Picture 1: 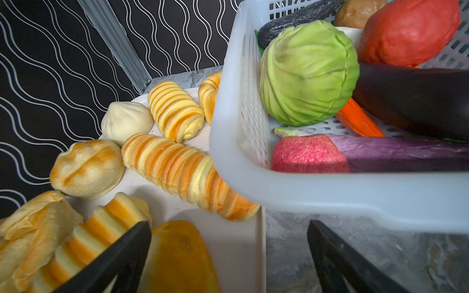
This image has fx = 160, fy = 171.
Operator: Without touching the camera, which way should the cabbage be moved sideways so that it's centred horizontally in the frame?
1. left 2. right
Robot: 1.
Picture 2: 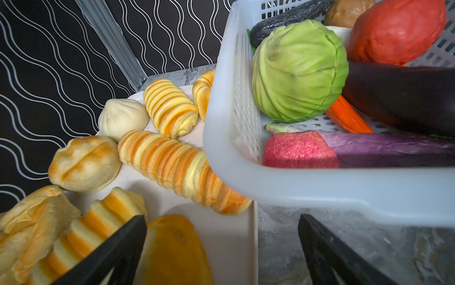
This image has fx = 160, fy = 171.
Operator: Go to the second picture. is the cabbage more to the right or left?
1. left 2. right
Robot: 2.
